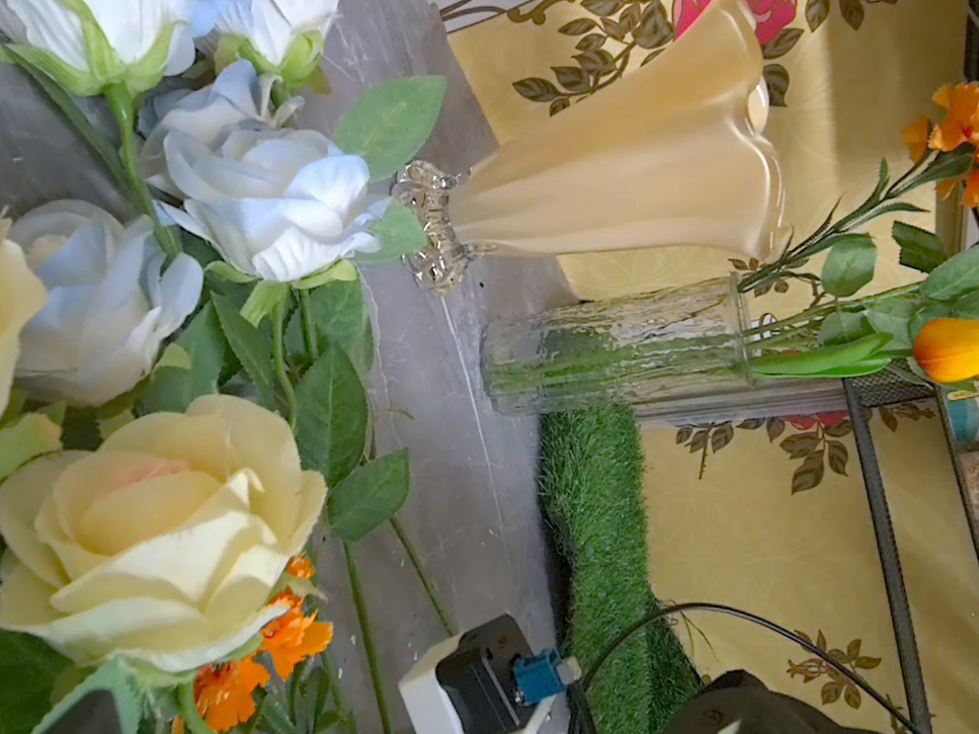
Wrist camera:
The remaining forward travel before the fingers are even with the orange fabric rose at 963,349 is 27 centimeters.
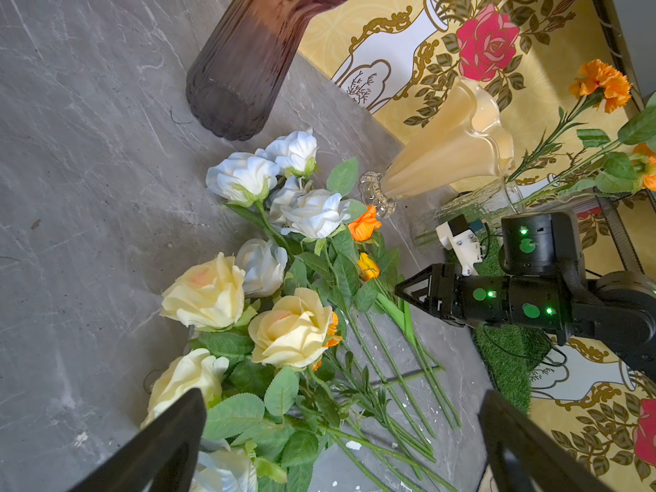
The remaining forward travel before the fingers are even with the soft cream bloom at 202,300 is 12 centimeters.
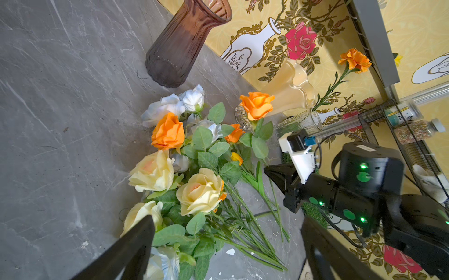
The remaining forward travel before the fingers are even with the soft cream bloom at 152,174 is 13 centimeters.
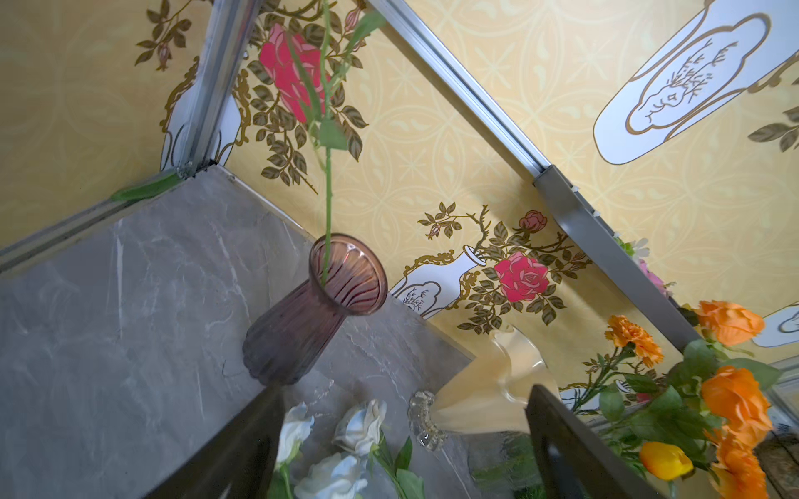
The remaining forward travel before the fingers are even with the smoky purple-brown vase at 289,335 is 19 centimeters.
